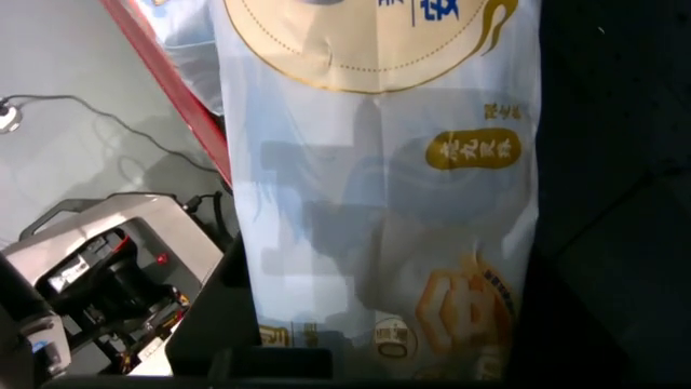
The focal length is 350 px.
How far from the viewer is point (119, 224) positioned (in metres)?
0.949

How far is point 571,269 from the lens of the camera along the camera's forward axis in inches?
11.84

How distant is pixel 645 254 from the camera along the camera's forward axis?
303 mm

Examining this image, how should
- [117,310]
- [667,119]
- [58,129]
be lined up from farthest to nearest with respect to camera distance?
[58,129], [117,310], [667,119]

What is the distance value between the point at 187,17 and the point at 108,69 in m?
1.288

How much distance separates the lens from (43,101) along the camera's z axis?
1156 mm

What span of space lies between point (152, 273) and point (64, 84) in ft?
2.413

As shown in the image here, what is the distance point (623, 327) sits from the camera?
29.4 centimetres

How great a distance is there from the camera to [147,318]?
907 millimetres

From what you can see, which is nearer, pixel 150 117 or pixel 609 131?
pixel 609 131

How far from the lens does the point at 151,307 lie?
0.917 m

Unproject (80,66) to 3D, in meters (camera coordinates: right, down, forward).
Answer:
(-0.865, -0.424, 1.179)

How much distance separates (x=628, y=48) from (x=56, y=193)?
143.9cm

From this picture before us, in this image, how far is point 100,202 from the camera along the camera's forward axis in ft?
3.240

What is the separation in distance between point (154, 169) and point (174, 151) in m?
0.086

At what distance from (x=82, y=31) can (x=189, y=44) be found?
134.6cm

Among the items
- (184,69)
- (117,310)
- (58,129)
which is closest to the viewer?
(184,69)

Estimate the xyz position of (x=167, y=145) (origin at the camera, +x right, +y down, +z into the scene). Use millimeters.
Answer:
(-596, -168, 1220)

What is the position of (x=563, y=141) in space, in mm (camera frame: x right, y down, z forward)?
(197, -48, 317)

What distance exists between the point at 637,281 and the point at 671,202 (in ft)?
0.250

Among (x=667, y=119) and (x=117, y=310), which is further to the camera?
(x=117, y=310)

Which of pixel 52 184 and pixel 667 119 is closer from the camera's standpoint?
pixel 667 119

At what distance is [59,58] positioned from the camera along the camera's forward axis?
3.823 ft
